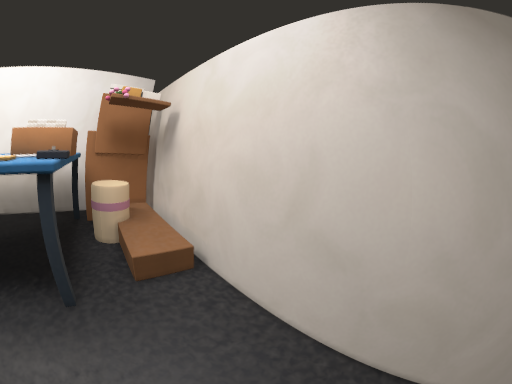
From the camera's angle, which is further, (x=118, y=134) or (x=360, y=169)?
(x=118, y=134)

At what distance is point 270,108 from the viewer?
0.897 meters

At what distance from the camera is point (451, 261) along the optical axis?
38.7 cm

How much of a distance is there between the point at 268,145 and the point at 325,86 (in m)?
0.377

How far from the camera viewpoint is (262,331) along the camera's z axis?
79.2cm

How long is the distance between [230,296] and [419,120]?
1223 millimetres

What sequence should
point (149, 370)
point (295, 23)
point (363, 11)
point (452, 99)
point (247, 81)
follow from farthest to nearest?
1. point (247, 81)
2. point (295, 23)
3. point (363, 11)
4. point (149, 370)
5. point (452, 99)

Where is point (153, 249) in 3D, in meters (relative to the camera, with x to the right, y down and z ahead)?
(-0.633, 0.355, 1.082)

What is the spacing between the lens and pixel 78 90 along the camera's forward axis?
1457 millimetres

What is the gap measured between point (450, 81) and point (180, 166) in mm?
1776

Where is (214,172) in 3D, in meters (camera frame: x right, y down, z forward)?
(-0.260, -0.122, 1.224)

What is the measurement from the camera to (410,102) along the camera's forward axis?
47.4 cm

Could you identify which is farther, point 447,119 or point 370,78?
point 370,78

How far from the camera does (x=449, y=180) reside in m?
0.405

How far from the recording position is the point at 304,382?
0.500 meters

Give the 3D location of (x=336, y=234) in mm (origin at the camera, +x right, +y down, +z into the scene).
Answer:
(302, 160, 694)

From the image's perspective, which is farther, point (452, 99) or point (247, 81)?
point (247, 81)

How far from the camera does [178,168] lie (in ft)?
5.282

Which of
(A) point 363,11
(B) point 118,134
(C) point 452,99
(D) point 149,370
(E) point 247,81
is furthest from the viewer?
(B) point 118,134

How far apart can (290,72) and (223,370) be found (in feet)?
4.281

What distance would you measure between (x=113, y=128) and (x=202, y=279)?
171.6cm

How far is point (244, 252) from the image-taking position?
105.2 centimetres

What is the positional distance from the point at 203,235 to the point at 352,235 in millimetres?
1012
